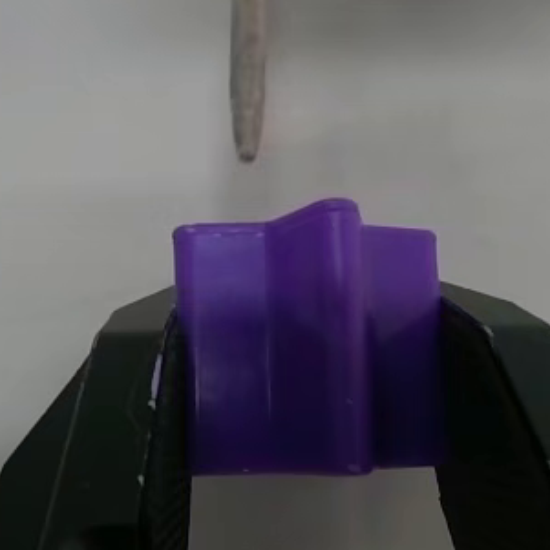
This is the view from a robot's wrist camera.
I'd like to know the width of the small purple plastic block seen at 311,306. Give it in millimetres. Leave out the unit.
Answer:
29
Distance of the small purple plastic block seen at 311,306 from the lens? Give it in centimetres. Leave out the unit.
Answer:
8.0
